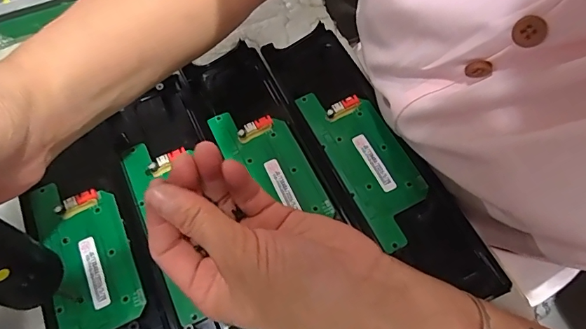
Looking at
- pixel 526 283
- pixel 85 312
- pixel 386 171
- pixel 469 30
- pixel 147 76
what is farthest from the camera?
pixel 526 283

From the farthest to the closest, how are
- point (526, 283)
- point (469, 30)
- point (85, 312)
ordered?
point (526, 283)
point (85, 312)
point (469, 30)

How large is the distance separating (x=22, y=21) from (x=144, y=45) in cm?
25.6

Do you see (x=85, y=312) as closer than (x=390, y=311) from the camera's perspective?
No

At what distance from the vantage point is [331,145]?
319 millimetres

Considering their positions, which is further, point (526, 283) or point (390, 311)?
point (526, 283)

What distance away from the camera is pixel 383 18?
217 millimetres

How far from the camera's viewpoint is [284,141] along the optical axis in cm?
32.2

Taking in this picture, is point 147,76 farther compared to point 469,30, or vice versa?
point 147,76

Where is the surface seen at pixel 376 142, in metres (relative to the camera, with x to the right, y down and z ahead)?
(0.063, -0.017, 0.318)

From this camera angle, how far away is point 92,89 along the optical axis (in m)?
0.204

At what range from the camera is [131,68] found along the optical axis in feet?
0.740

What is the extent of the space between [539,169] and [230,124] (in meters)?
0.219

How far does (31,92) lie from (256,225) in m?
0.121

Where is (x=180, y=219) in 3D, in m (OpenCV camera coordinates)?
(-0.053, 0.026, 0.196)

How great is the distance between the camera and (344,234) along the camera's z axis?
212 mm

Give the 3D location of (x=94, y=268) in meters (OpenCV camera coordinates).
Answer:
(-0.132, 0.069, 0.279)

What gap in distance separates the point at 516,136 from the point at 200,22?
18.8 cm

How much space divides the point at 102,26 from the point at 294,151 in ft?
0.512

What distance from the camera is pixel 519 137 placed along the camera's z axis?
0.564ft

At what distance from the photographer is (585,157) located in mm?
153

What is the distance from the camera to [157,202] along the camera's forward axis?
0.636ft

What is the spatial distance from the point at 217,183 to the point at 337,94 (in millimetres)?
161
